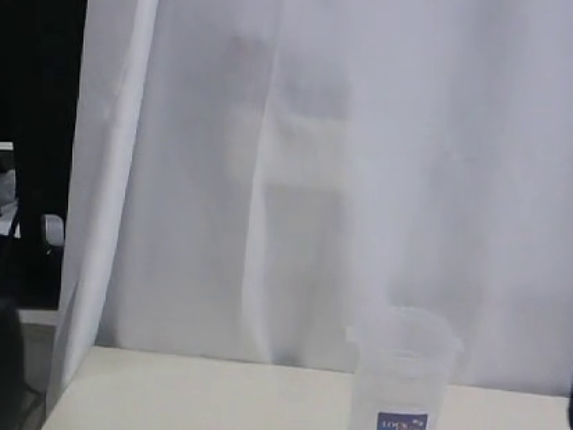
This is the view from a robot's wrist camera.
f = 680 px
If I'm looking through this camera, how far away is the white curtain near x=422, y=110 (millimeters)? 646 mm
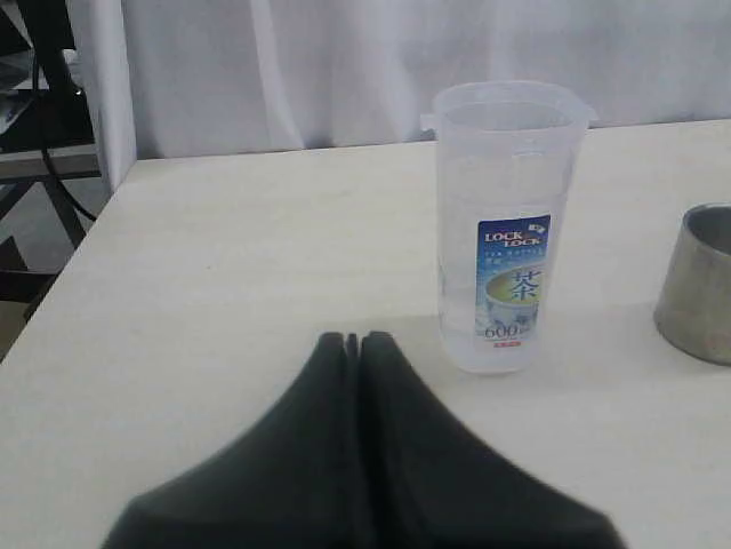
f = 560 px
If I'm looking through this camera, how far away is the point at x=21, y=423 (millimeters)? 351 mm
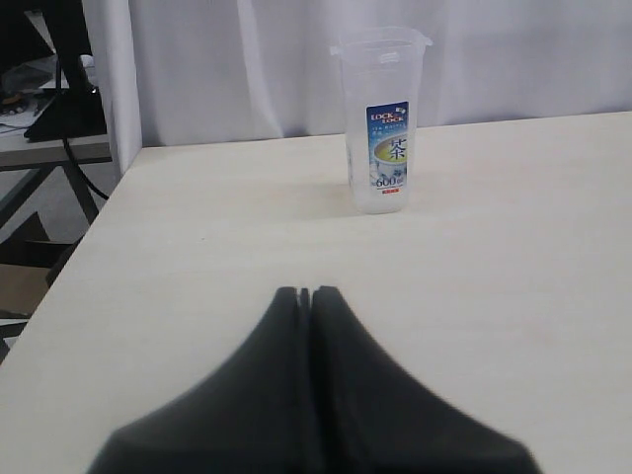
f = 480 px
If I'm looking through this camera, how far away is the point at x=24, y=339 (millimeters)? 389 mm
